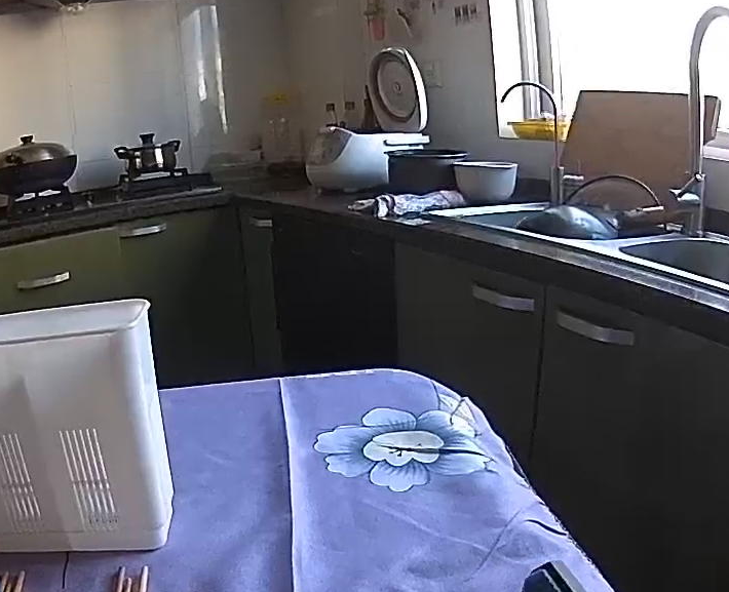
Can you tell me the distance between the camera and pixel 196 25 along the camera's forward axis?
2331mm

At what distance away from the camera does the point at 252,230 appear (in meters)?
1.884

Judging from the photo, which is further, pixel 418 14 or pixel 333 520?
pixel 418 14

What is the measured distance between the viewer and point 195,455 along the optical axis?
1.661 ft

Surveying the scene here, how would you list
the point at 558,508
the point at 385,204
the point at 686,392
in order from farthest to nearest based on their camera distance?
the point at 385,204 → the point at 558,508 → the point at 686,392

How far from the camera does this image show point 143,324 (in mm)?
362

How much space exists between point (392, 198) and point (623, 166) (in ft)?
1.707

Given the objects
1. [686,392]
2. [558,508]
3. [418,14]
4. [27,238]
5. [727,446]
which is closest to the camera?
[727,446]

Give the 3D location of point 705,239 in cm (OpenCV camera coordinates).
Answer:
(62.6, -12.5, 103.7)

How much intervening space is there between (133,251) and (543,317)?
52.24 inches

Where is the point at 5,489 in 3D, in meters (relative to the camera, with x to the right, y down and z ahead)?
(-0.231, 0.121, 0.347)

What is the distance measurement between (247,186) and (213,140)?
455 millimetres

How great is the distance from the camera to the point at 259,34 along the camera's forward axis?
8.104ft

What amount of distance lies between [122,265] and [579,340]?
1.331m

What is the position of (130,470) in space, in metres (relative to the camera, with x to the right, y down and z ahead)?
(-0.141, 0.105, 0.356)

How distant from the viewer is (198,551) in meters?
0.378

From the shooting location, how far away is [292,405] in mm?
598

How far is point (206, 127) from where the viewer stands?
2.434 metres

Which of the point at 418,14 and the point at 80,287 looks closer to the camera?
the point at 80,287

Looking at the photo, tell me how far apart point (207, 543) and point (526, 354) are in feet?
2.148

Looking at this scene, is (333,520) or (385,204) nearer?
(333,520)

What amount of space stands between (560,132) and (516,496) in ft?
4.227

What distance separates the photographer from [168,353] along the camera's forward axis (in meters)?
1.939
